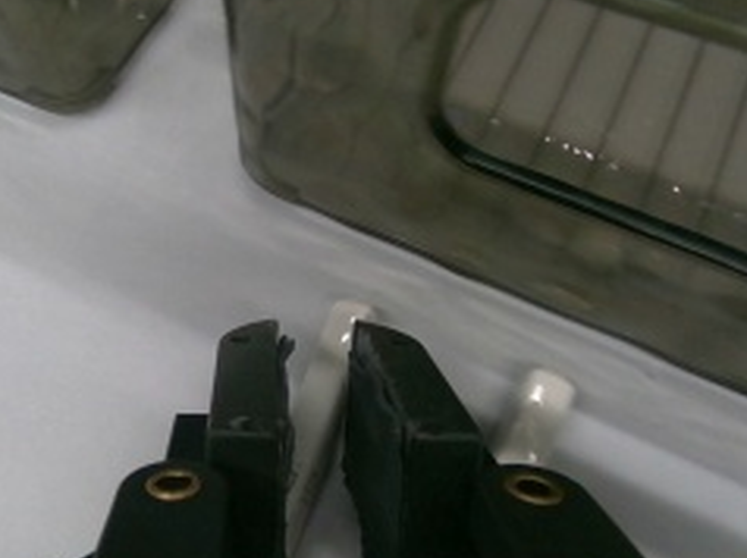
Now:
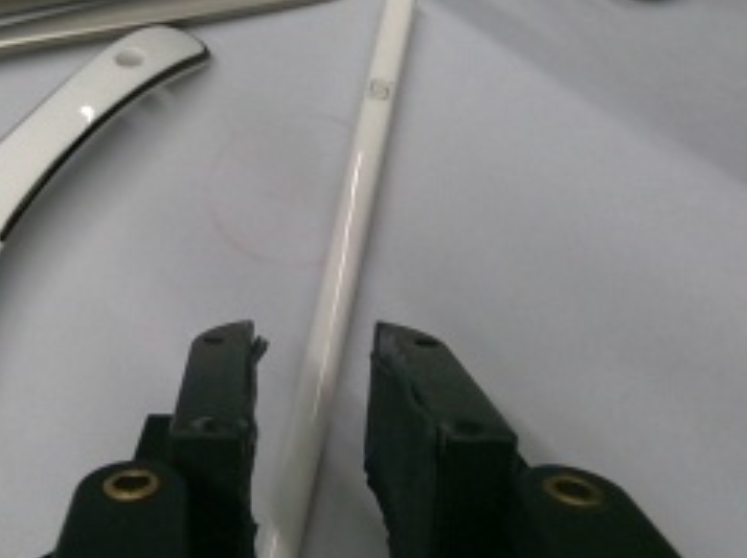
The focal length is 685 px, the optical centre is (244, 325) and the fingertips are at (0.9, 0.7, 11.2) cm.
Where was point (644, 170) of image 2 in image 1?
[78, 336]
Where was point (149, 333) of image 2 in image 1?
out of view
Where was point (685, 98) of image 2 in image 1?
[121, 229]
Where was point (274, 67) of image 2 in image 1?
out of view
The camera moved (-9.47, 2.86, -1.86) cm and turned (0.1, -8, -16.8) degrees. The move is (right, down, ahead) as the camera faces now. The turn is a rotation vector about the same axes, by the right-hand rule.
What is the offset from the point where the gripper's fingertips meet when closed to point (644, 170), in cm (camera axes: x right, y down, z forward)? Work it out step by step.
In image 1: (78, 336)
Lens distortion: small
With the camera's turn undone = (78, 336) rotated by (-0.1, 8, 16.8) degrees = (179, 303)
Disparity in x = 179 - 644 = -465 px
Pixels from centre = 179 - 244 = -65 px
Depth = (focal length × move right - pixels from centre × move ahead) / disparity = (685 × (-9.47) - (-65) × (-1.86)) / (-465) = (-6486.95 - 120.9) / (-465) = -6607.85 / (-465) = 14.2 cm
Right of the camera = (x - centre x) × depth / focal length = (644 - 244) × 14.2 / 685 = 8.3 cm
Down from the camera = (y - centre y) × depth / focal length = (170 - 325) × 14.2 / 685 = -3.2 cm
From the fingertips = (right, down, depth) - fingertips = (8.3, -3.2, 14.2) - (0.9, 0.7, 11.2) = (7.4, -3.9, 3.0) cm
Would closing now pinch that exact spot? no
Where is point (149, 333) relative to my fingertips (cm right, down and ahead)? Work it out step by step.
In image 1: out of view, so can't triangulate
Depth ≈ 13.5 cm
Right of the camera = (x - centre x) × depth / focal length = (149 - 244) × 13.5 / 685 = -1.9 cm
Down from the camera = (y - centre y) × depth / focal length = (333 - 325) × 13.5 / 685 = 0.2 cm
From the fingertips = (right, down, depth) - fingertips = (-1.9, 0.2, 13.5) - (0.9, 0.7, 11.2) = (-2.8, -0.5, 2.3) cm
Would closing now pinch that exact spot? no
